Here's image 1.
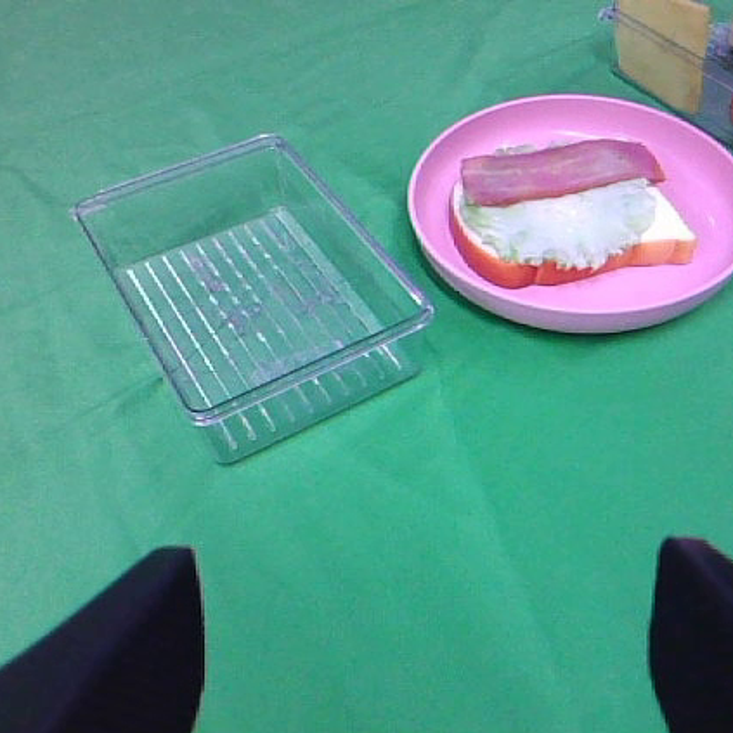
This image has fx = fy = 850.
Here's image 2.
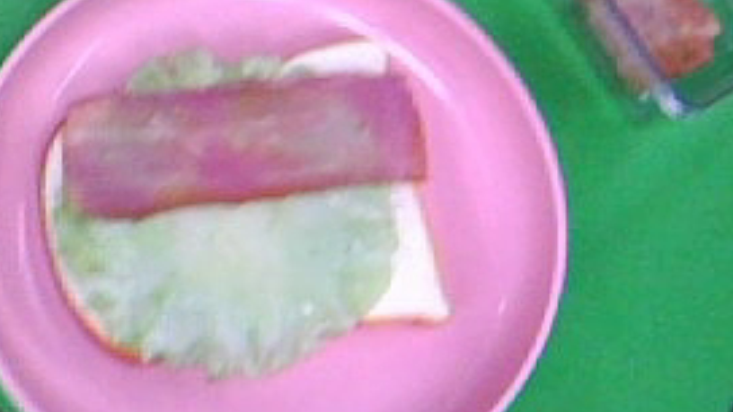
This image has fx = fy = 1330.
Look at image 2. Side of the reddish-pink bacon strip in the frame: left.
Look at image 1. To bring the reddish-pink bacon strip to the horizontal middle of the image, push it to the left.
